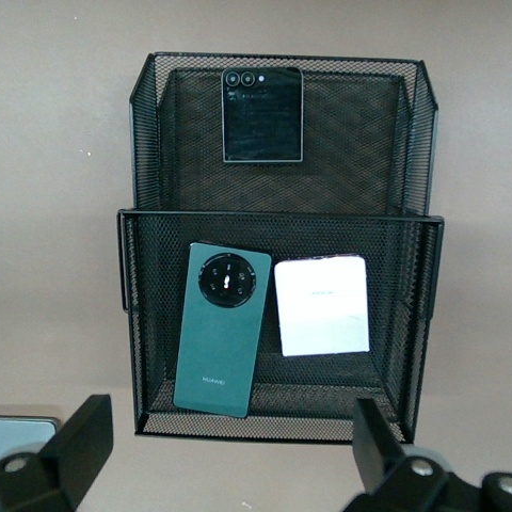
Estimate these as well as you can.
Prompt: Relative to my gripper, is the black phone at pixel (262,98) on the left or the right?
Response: Right.

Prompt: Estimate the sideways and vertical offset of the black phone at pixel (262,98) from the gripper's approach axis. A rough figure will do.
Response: Right by 0.01m, up by 0.18m.

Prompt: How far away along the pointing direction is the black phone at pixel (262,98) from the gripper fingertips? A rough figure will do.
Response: ~0.23m.

